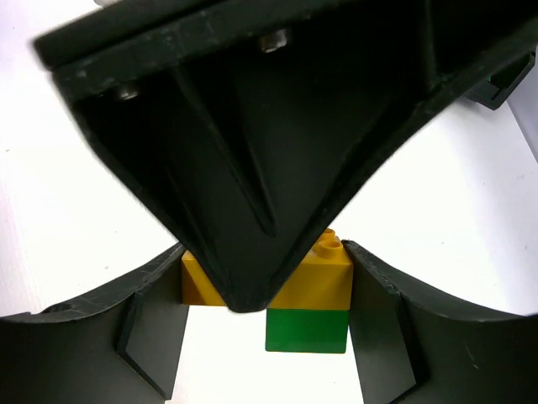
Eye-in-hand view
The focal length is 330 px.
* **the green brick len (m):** 0.030
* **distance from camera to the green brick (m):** 0.125
